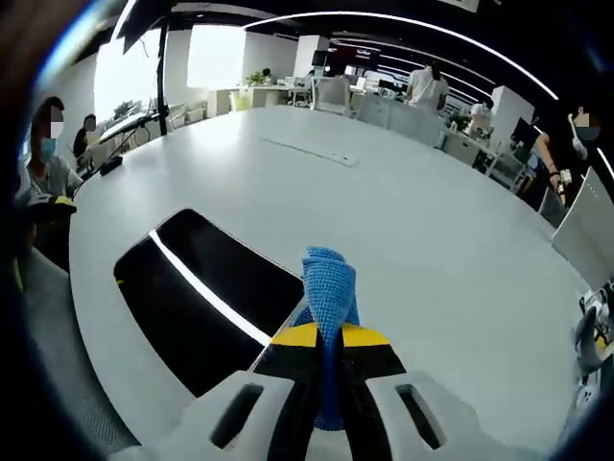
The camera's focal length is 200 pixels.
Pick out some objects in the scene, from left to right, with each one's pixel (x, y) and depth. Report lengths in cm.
- black glossy tablet: [205, 302], 16.7 cm
- green potted plant: [257, 78], 328.9 cm
- white office chair: [329, 94], 169.6 cm
- black computer monitor: [383, 84], 427.9 cm
- white office chair: [422, 126], 81.1 cm
- green potted plant: [461, 121], 212.5 cm

